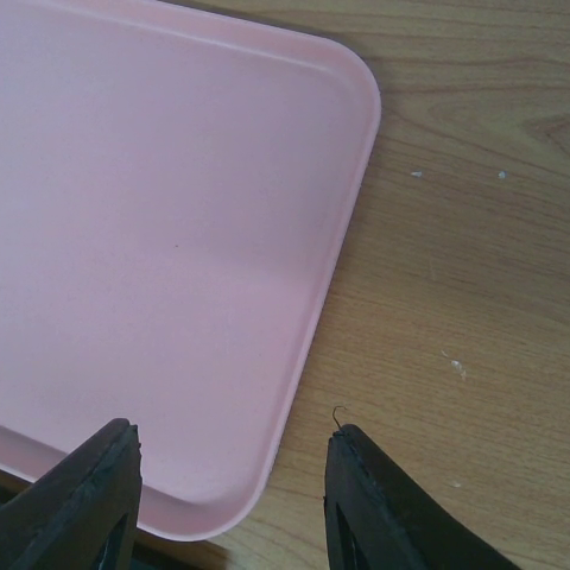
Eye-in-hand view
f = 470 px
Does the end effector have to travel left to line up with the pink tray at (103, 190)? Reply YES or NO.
YES.

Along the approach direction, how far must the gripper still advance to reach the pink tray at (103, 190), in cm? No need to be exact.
14cm.

